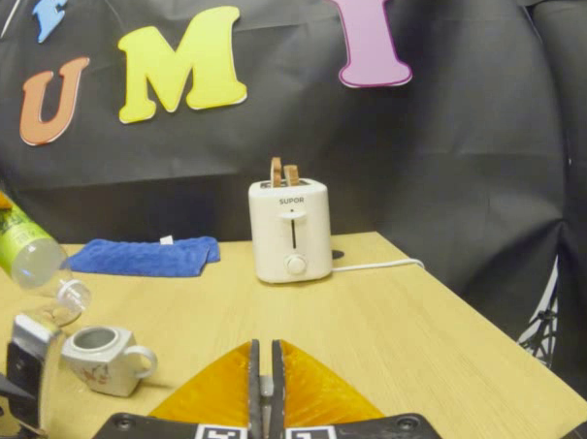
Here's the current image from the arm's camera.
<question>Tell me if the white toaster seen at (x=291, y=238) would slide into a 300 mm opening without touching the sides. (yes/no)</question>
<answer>yes</answer>
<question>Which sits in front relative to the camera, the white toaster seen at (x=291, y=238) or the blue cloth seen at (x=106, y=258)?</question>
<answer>the white toaster</answer>
